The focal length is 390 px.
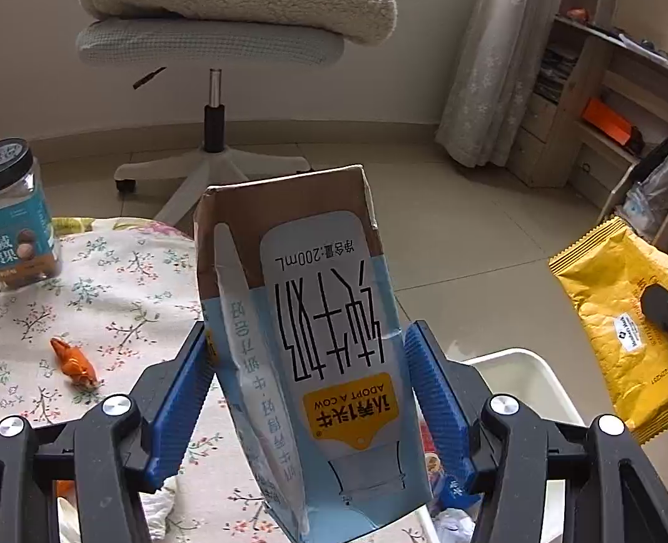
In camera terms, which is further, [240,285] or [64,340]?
[64,340]

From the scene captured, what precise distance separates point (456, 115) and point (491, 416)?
55.67 inches

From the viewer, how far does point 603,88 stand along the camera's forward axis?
120.7cm

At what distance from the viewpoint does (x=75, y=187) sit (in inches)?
37.23

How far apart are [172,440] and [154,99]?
4.170 ft

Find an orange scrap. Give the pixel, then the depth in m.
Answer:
(74,363), 0.290 m

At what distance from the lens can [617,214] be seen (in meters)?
1.08

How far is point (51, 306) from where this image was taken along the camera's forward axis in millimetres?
351

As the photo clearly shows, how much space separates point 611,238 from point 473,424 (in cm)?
18.9

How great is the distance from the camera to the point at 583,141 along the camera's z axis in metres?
1.32

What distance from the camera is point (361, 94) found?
132.2 centimetres

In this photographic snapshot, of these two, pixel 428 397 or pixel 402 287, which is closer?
pixel 428 397

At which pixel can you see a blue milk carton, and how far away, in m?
(313, 359), 0.108 m

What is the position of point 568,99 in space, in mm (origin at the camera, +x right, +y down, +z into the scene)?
(922, -635, 1182)

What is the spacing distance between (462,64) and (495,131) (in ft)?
0.90

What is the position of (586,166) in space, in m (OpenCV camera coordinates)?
(1.188, -0.456, 1.472)

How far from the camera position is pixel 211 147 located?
863 millimetres

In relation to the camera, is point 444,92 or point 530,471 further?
point 444,92

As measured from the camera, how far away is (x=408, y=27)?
3.903 ft
